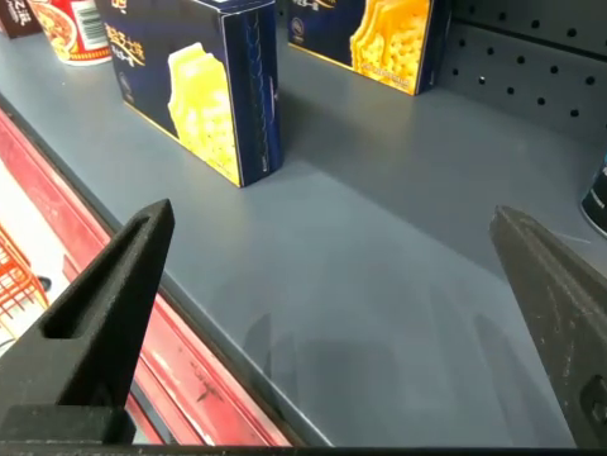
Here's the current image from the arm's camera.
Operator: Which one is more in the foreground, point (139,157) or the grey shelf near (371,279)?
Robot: grey shelf near (371,279)
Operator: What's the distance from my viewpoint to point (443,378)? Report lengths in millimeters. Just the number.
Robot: 144
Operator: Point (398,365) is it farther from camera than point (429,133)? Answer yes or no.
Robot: no
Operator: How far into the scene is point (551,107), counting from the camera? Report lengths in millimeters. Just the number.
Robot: 262
